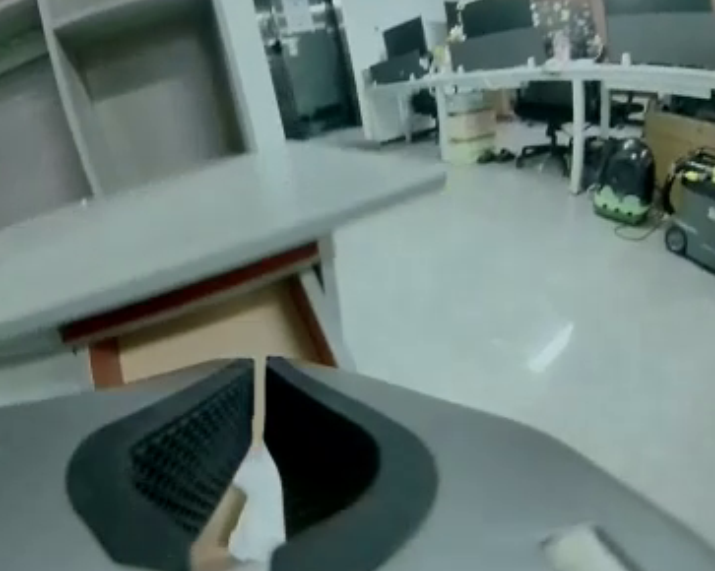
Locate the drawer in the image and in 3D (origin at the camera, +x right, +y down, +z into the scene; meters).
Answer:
(213, 331), at (-0.127, 0.047, 0.252)

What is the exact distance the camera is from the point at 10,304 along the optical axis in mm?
106

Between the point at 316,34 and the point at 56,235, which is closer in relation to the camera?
the point at 56,235

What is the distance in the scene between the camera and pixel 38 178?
309 mm

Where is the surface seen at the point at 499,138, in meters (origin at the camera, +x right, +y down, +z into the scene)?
(1.547, -1.418, 2.885)

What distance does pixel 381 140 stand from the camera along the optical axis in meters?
3.30

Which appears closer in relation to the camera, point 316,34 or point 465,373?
point 465,373

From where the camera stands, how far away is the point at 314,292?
22.8cm

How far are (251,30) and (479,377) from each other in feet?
3.41

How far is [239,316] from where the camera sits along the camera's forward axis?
0.26 meters

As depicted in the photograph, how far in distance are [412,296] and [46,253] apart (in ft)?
3.82

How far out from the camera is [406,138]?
341.3cm

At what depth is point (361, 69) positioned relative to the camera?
281.4 centimetres

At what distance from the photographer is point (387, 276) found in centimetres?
134.8

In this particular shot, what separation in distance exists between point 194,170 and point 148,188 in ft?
0.28

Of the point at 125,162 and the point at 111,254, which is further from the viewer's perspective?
the point at 125,162

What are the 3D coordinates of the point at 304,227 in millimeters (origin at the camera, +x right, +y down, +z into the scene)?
(-28, -31, 160)

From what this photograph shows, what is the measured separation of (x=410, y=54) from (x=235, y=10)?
2.48 meters
